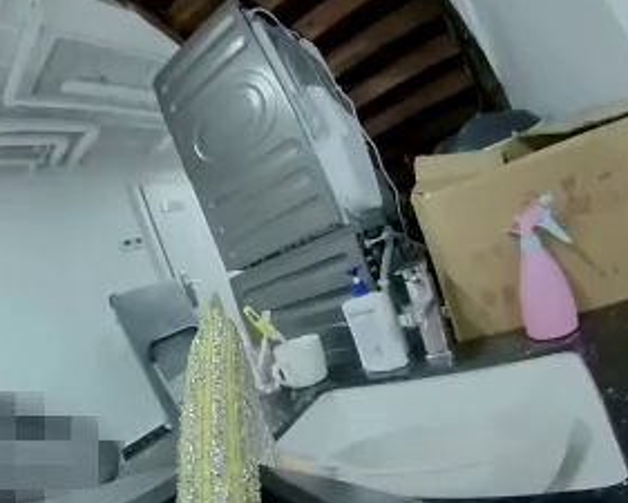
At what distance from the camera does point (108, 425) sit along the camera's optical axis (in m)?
1.714

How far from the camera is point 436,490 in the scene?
0.934ft

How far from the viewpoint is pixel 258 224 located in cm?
107.8

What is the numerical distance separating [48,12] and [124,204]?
1587 millimetres

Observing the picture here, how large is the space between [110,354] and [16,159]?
151.7 centimetres

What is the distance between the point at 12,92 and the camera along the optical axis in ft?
4.383

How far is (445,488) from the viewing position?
284 millimetres

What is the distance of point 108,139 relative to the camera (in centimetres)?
238.8

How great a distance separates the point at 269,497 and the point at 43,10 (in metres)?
1.975

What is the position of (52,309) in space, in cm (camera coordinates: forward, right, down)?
(170.8, -163.9, 33.7)

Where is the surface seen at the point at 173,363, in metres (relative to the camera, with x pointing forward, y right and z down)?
(2.057, -0.937, 0.753)

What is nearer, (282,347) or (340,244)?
(282,347)

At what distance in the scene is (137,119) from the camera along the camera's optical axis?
2.321 metres

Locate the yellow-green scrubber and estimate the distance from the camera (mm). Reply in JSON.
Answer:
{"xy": [211, 466], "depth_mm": 65}

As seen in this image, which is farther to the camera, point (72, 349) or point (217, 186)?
point (72, 349)

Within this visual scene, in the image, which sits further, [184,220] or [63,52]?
[184,220]

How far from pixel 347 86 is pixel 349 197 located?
4.936 feet

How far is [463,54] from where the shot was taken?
195.7 centimetres
